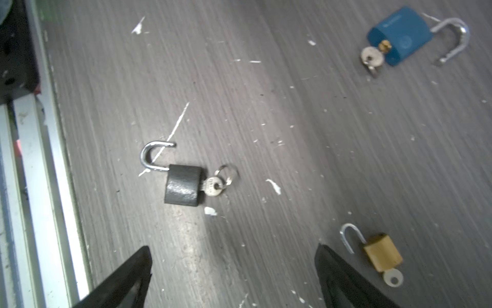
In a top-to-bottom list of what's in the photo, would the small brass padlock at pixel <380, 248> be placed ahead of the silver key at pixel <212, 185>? no
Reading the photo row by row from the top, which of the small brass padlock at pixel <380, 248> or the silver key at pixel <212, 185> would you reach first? the silver key
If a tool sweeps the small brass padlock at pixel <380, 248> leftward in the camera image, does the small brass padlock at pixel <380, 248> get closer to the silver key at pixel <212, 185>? yes
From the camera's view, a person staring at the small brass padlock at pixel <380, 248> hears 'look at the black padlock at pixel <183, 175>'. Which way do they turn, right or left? left
